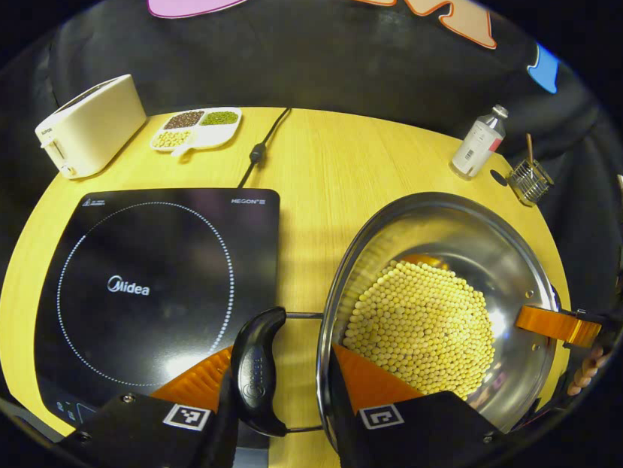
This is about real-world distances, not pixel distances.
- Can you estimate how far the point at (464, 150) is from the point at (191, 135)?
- They're about 49 cm apart.
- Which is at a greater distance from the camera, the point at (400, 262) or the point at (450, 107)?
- The point at (450, 107) is further.
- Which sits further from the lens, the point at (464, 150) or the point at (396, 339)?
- The point at (464, 150) lies farther out.
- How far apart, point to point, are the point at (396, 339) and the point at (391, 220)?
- 11 cm
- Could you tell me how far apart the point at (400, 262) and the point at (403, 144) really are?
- It comes to 33 cm.
